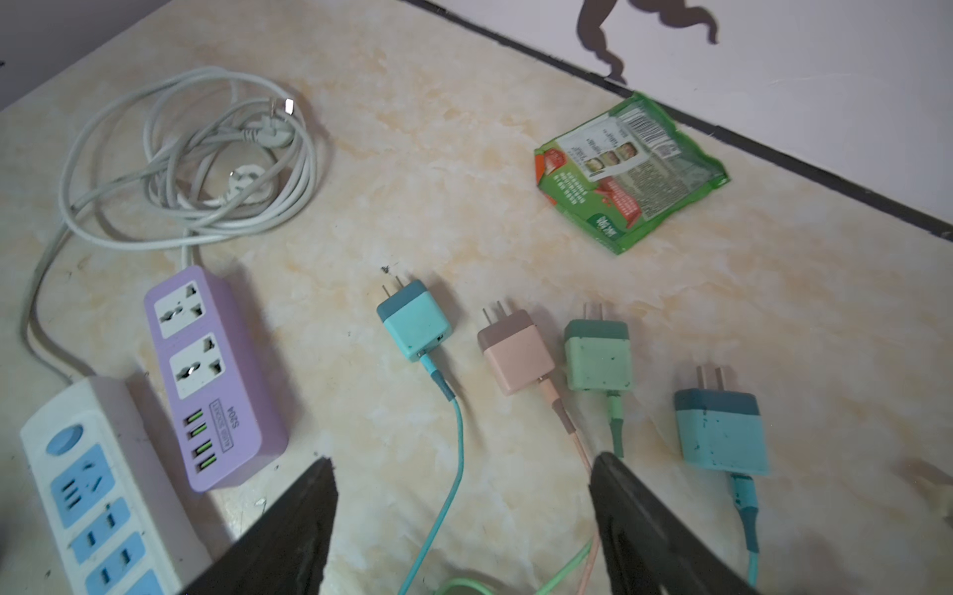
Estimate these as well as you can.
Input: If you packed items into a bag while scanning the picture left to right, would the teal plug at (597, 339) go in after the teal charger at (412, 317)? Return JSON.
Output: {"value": "yes"}
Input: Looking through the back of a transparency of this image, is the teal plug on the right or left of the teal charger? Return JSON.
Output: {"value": "left"}
